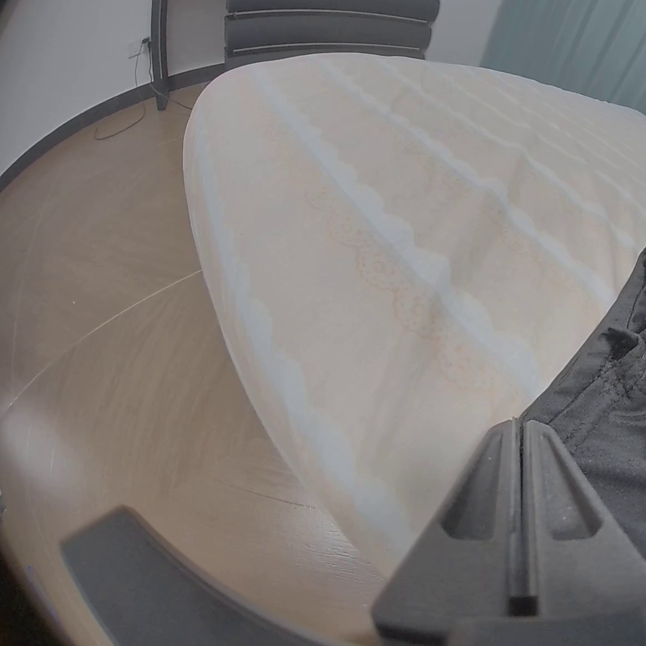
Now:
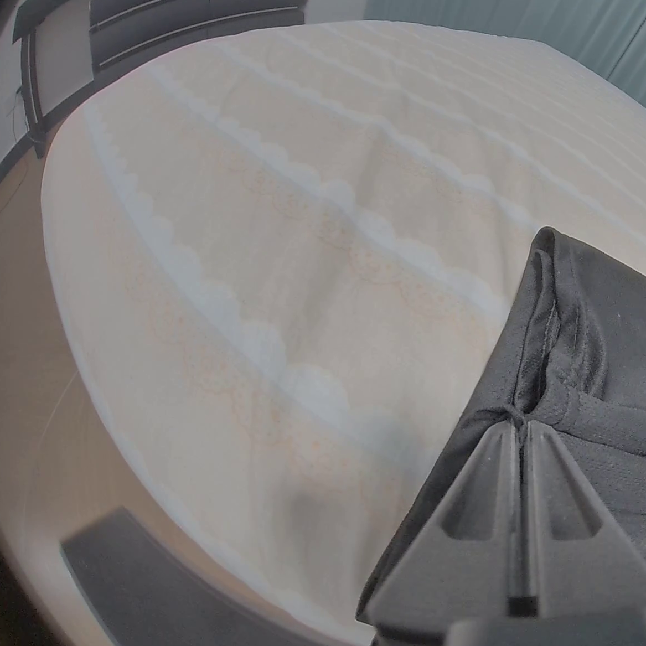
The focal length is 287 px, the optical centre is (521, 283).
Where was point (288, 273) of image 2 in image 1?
[456, 228]
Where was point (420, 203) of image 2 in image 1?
[553, 211]
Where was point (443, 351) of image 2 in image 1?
[567, 312]
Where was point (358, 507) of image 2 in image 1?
[482, 406]
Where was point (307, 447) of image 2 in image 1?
[452, 347]
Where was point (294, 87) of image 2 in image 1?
[449, 108]
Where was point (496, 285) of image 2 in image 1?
[608, 281]
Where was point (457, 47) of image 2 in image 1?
[570, 105]
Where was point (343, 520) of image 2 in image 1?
[465, 413]
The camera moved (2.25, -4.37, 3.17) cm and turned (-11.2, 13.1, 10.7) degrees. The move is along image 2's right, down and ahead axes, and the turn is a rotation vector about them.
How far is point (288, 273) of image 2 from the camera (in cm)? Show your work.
Same point in image 1: (456, 228)
Lens distortion: too large to triangulate
Depth ≈ 10.1 cm
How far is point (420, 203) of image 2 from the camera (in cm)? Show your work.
Same point in image 1: (553, 211)
Lens distortion: small
Corrected for the turn = (553, 211) rotated by (11.2, -13.1, -10.7) degrees = (467, 148)
Shift in y = 148 - 203 = -55 px
Pixels from centre = 148 - 283 = -135 px
Depth = (focal length × move down - pixels from centre × move ahead) / shift = (287 × (-4.37) - (-135) × 3.17) / (-55) = (-1254.19 - (-427.95)) / (-55) = -826.24 / (-55) = 15.0 cm
